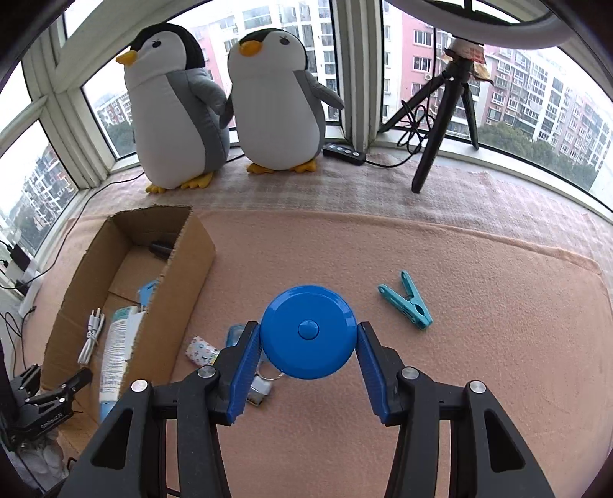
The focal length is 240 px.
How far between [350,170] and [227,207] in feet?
0.587

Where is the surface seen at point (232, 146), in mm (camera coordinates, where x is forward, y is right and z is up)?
(396, -143, 228)

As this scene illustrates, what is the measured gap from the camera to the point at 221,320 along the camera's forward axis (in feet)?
0.680

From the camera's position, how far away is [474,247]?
0.726 feet

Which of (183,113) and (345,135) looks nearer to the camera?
(183,113)

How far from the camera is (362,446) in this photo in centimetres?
13.6

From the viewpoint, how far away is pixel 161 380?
0.158m

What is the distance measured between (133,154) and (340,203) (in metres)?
0.592

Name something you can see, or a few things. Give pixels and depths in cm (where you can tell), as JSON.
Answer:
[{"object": "patterned lighter", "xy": [201, 351], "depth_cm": 18.1}, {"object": "small clear blue bottle", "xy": [234, 332]}, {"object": "teal plastic clothespin", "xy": [405, 306], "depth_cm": 18.4}, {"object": "pink fleece blanket", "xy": [479, 326], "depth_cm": 17.4}]

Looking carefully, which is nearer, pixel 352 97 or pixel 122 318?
pixel 122 318

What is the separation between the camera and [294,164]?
0.311 meters

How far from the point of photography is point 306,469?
130 mm

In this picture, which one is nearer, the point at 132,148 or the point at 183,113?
the point at 183,113

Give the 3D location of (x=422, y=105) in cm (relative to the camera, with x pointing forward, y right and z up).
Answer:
(24.3, 15.7, 22.0)

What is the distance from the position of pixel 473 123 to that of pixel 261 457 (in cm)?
48.5

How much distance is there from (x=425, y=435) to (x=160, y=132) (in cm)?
41.2

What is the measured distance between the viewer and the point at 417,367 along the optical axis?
165mm

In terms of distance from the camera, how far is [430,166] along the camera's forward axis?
0.831ft
